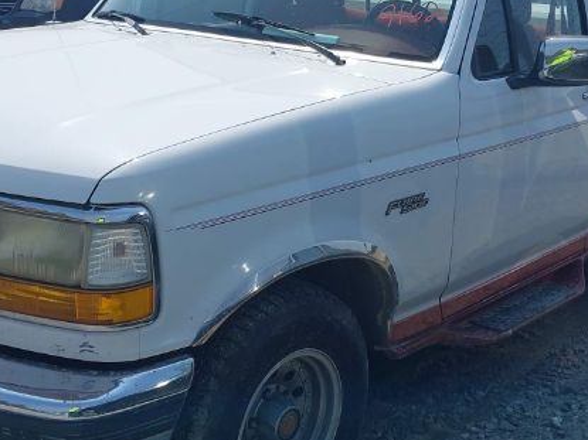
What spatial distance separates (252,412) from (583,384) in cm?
207

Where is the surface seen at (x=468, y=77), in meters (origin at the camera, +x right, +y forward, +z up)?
(0.64, 3.58, 0.53)

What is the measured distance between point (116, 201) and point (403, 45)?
1608 mm

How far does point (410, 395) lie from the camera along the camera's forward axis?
4.26 meters

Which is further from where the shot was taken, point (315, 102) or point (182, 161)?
point (315, 102)

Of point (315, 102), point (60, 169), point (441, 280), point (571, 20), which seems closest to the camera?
point (60, 169)

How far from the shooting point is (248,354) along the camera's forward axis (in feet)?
9.17

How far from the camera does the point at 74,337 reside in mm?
2496

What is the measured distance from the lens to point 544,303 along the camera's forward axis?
4263mm

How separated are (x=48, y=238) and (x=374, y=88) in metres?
1.29

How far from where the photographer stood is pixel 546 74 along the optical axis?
370 cm

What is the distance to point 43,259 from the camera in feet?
8.12

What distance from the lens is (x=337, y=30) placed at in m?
3.78

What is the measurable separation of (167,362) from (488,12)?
203cm

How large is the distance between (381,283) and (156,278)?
3.38ft

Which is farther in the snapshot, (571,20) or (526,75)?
(571,20)

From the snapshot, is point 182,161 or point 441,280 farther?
point 441,280

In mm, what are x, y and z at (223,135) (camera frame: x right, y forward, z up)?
(-200, 2705, 240)

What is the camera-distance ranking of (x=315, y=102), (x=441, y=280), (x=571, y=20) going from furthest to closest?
1. (x=571, y=20)
2. (x=441, y=280)
3. (x=315, y=102)

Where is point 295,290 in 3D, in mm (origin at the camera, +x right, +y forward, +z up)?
(3, 2961, -214)

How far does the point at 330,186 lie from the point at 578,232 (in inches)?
78.6

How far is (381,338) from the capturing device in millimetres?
3441

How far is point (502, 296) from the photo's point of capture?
13.5ft
